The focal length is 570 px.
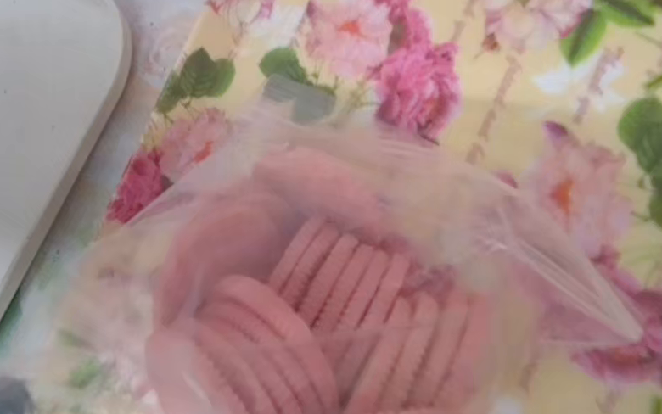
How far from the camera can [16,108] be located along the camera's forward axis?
250 mm

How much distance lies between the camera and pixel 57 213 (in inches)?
9.08

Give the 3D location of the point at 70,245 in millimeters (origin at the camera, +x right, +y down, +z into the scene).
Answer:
(-109, 15, 229)

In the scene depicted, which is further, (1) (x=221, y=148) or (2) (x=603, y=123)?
(1) (x=221, y=148)

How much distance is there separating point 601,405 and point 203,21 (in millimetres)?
176

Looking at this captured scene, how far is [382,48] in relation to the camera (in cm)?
20.2

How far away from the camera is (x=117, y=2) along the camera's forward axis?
9.82 inches

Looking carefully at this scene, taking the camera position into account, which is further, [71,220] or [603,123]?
[71,220]

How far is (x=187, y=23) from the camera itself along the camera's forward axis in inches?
9.28

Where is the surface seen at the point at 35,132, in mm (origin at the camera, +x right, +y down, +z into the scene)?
(-134, -31, 245)

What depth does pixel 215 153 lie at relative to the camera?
214 millimetres

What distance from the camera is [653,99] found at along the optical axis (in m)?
0.17

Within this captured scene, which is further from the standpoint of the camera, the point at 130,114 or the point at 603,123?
the point at 130,114

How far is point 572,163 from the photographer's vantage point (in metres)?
0.18

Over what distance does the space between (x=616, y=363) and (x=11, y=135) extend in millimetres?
248

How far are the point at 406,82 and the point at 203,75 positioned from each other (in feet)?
0.26

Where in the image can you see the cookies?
[311, 344]
